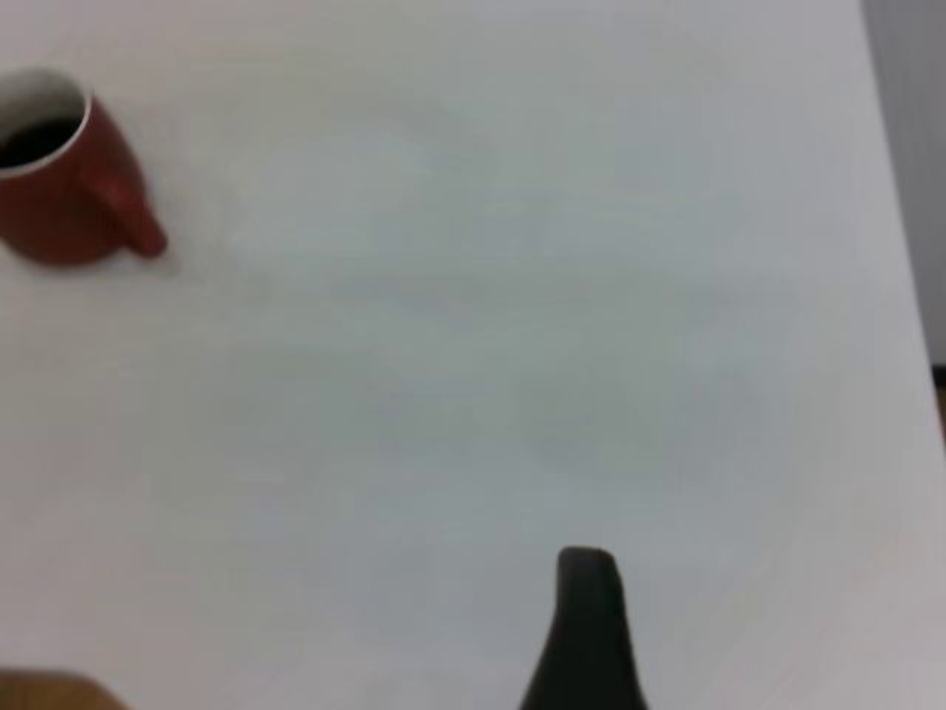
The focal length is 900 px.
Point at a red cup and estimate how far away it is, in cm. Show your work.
Pixel: (74, 207)
Edge pixels: (83, 88), (83, 264)
Size in the image = 264 - 88 = 176 px
True size: about 10.6 cm
Depth = focal length * true size / size in the image = 900 * 10.6 / 176 = 54.2 cm
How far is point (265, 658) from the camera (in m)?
0.456
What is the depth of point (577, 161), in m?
0.607
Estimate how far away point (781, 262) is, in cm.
57.2
